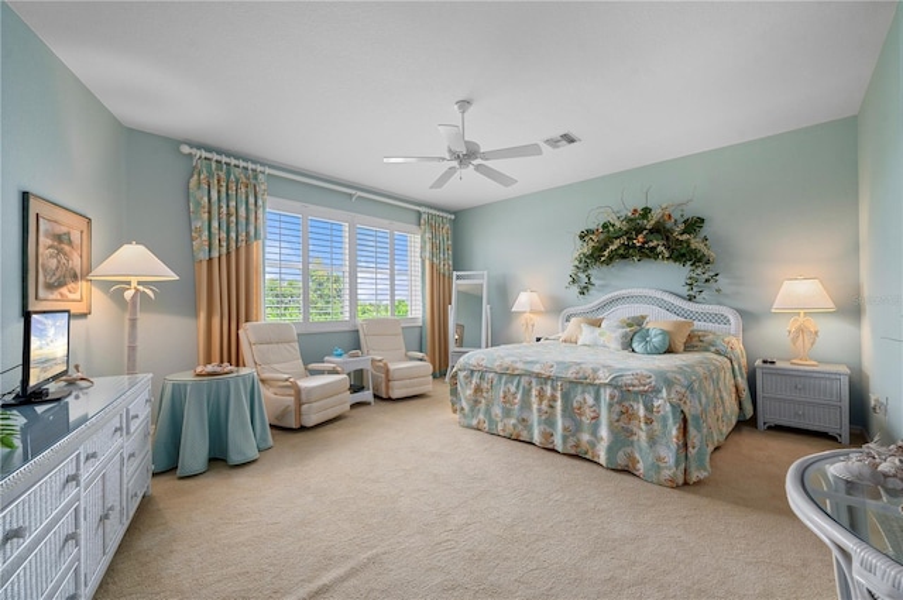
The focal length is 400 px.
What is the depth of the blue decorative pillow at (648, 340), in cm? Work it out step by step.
Endpoints: (631, 341), (669, 341)
Physical size: about 36.2 cm
Size in the image = 669 - 631 = 38 px
Distance = focal length * physical size / size in the image = 400 * 36.2 / 38 = 381.1 cm
